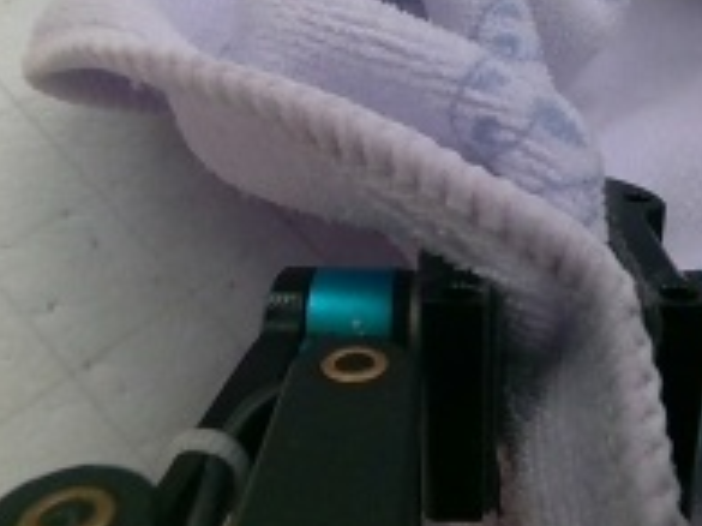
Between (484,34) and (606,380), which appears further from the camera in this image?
(484,34)

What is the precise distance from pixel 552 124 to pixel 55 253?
8.0 cm

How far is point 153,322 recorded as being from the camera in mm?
122

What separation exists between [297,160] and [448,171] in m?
0.017

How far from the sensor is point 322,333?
0.082 m

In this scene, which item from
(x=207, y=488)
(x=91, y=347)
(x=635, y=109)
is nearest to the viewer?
(x=207, y=488)

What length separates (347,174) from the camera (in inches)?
3.27

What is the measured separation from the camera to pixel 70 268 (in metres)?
0.125

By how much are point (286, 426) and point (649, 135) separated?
0.328 feet

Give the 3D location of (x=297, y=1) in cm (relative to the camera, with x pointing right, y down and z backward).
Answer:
(-0.6, -3.0, -8.9)

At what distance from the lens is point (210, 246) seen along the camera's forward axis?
5.08 inches

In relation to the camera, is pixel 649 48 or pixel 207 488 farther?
pixel 649 48

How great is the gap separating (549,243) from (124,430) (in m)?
0.067

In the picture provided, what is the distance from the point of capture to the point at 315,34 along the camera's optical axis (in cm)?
8.8

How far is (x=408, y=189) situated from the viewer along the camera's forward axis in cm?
8.0

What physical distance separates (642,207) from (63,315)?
0.084 meters

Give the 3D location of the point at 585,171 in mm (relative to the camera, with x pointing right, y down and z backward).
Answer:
(27, -10, -86)

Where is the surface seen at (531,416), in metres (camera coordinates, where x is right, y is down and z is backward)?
(0.019, 0.016, -0.082)

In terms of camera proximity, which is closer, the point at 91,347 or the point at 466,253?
the point at 466,253

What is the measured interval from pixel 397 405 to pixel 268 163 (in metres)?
0.035

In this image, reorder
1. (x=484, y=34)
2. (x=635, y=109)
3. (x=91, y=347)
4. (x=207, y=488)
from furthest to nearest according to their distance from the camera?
(x=635, y=109) > (x=91, y=347) > (x=484, y=34) > (x=207, y=488)

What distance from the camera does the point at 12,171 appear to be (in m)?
0.134

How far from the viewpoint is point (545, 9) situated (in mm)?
115
